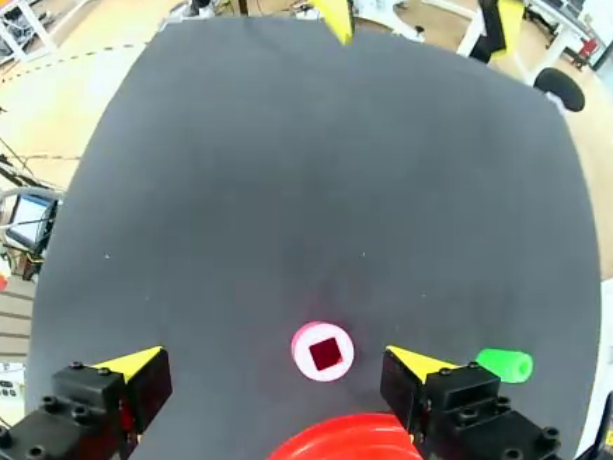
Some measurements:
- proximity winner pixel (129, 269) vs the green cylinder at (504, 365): the green cylinder at (504, 365)
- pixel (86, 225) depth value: 23.9cm
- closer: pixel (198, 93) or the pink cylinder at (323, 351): the pink cylinder at (323, 351)
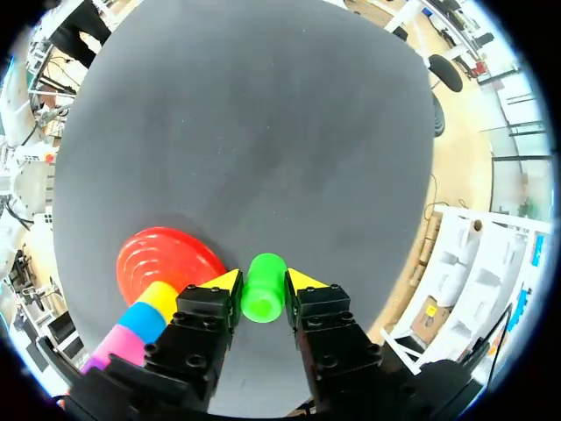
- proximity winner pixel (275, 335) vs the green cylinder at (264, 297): the green cylinder at (264, 297)
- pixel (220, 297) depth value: 7.4cm
